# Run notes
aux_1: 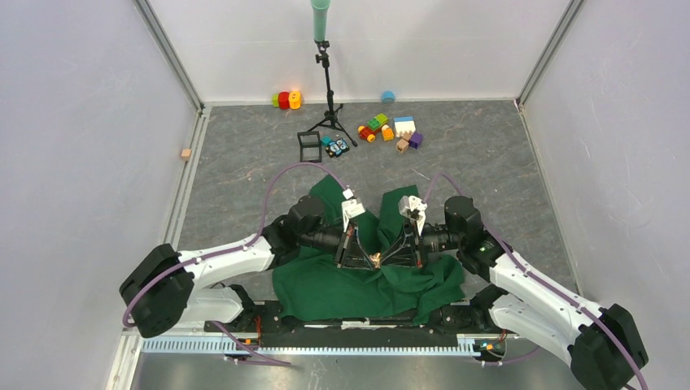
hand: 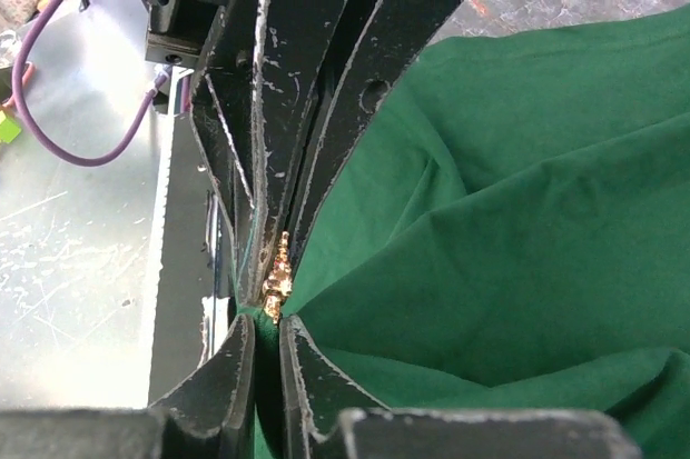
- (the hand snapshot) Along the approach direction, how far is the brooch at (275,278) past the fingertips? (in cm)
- About 1.5 cm
